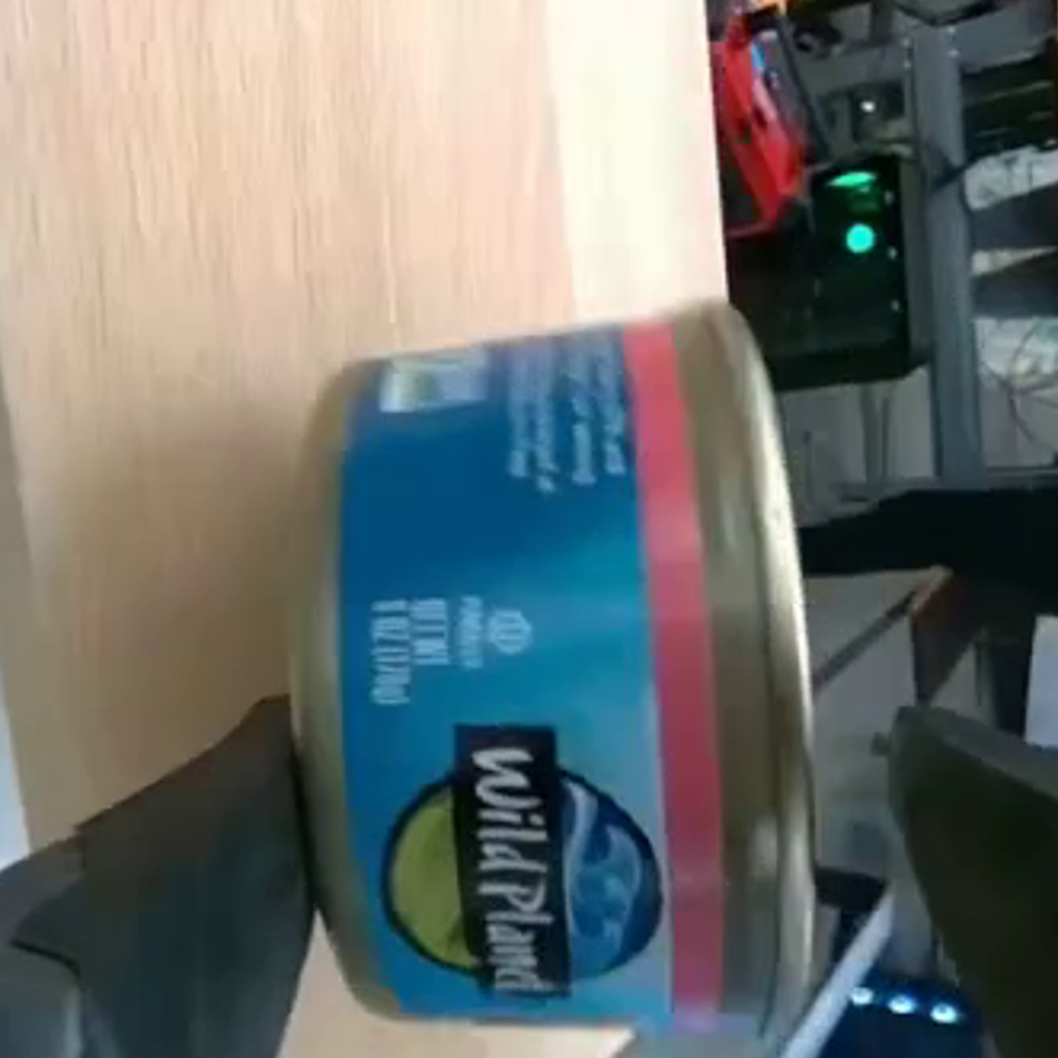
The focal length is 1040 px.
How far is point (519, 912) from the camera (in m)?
0.094
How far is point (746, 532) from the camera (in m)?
0.090
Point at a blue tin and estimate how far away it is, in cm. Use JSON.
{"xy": [554, 660], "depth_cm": 9.0}
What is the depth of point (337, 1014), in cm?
15.1
